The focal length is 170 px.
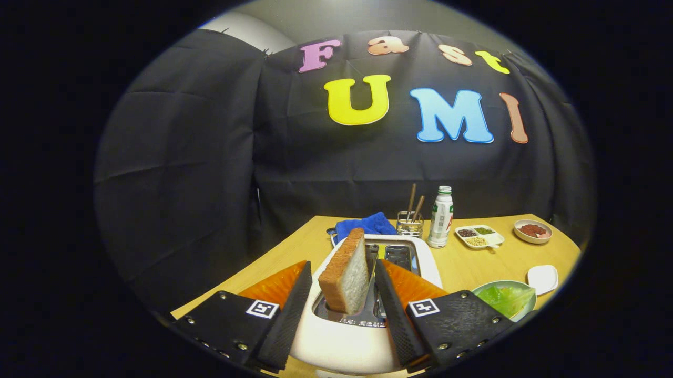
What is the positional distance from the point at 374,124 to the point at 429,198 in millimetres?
422

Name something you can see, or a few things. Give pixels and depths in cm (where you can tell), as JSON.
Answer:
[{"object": "bottle", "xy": [440, 217], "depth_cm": 41.4}, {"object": "wooden counter", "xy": [463, 263], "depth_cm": 33.2}, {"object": "white toaster", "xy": [341, 335]}, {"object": "black cloth wall", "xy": [200, 157], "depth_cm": 54.8}, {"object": "blue cloth", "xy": [365, 224]}]

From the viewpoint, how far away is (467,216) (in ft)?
1.998

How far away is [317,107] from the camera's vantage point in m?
0.719

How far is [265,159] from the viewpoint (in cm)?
84.5

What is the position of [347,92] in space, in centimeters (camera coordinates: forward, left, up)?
(66.8, -1.7, 55.4)

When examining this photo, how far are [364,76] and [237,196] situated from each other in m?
0.933

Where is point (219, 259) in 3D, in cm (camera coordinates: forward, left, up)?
(61.9, 60.1, -35.3)

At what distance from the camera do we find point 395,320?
65mm

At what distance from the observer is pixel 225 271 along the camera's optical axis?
63.2cm

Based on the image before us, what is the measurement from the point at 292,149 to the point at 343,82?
46.3cm

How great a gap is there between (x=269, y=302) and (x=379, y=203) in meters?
0.666

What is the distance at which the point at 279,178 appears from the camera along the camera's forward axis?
2.736ft

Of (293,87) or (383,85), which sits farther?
(293,87)

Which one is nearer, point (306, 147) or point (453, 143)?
point (453, 143)

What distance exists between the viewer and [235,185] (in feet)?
2.494

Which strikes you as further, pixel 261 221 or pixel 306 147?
pixel 261 221

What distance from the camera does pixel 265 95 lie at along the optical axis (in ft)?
2.589
